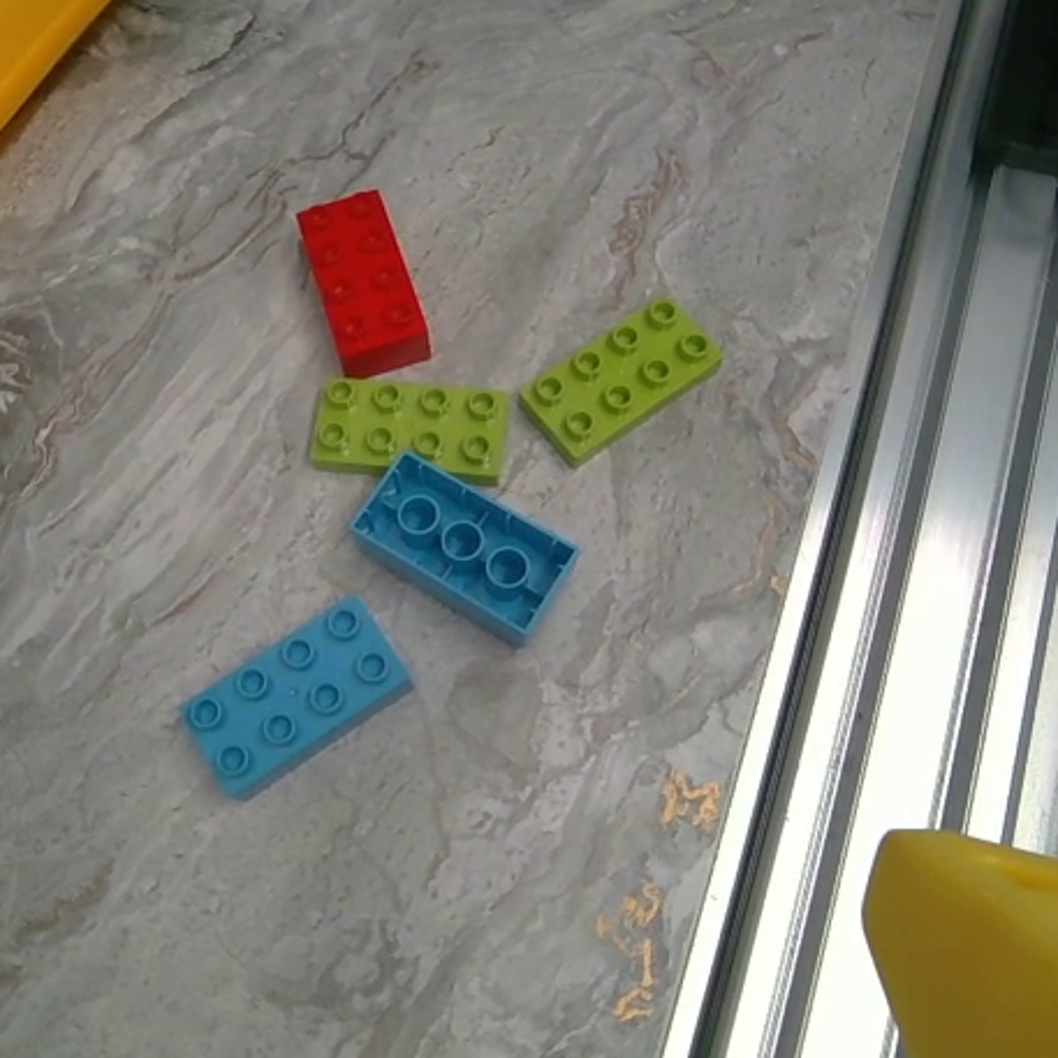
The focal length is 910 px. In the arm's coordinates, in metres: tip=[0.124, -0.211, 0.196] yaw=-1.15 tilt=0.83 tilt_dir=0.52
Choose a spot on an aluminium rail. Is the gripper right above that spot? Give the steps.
Aluminium rail: pixel (1012, 447)
Spot straight below the gripper: (481, 892)
Gap right in the image ≈ 0.179 m
Gap up in the image ≈ 0.135 m
Image right, in the arm's axes = (cos(yaw), sin(yaw)) = (cos(-1.15), sin(-1.15)) = (0.408, -0.913)
Image up, in the arm's axes = (-sin(yaw), cos(yaw)) = (0.913, 0.408)
Move = gap right * image right + gap up * image up = 0.179 * (0.408, -0.913) + 0.135 * (0.913, 0.408) = (0.196, -0.108) m
Goal = tip + move = (0.124, -0.211) + (0.196, -0.108) = (0.320, -0.319) m
Length of the move = sqrt(0.196^2 + (-0.108)^2) = 0.224 m
Lined up (within 0.02 m)? 0.224 >= 0.02, so no
